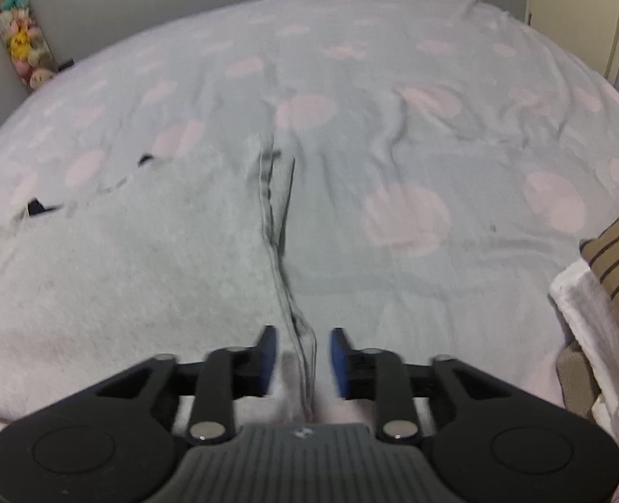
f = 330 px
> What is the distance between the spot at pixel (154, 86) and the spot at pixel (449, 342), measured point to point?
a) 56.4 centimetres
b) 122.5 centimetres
a
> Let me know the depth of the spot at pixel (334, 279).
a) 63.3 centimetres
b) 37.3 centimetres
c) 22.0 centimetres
c
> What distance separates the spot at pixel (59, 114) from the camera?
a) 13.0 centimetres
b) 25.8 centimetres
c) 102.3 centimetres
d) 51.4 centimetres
d
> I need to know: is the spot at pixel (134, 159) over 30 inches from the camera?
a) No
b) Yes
a
